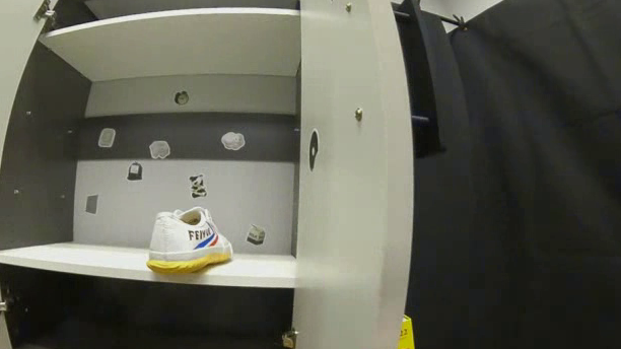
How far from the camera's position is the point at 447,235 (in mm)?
876

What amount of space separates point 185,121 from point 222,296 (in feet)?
1.405

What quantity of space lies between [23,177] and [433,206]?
0.987 metres

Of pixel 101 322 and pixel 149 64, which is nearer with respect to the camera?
pixel 101 322

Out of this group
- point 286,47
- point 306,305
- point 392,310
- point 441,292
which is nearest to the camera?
point 392,310

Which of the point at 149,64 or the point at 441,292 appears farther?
the point at 441,292

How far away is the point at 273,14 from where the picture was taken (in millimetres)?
471

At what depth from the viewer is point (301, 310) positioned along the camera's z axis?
31.9cm

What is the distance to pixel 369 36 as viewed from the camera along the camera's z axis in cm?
16.5

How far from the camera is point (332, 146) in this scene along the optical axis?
0.248 metres

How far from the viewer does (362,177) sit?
0.175 meters

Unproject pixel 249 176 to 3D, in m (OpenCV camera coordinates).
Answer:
(-0.127, 0.003, 0.666)

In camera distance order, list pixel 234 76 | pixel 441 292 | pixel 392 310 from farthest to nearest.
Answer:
pixel 441 292 > pixel 234 76 > pixel 392 310

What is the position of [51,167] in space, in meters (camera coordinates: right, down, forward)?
(-0.508, -0.039, 0.497)

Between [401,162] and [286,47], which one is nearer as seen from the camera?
[401,162]

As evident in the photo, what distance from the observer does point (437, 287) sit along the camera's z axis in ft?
2.757

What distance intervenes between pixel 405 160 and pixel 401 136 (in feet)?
0.043

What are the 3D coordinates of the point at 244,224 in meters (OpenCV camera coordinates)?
(-0.136, 0.116, 0.647)

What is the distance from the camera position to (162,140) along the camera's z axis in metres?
0.645

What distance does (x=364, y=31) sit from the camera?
0.172 m

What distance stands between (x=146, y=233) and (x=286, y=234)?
0.979 ft

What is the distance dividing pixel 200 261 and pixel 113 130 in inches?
18.72

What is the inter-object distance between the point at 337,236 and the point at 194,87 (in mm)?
598
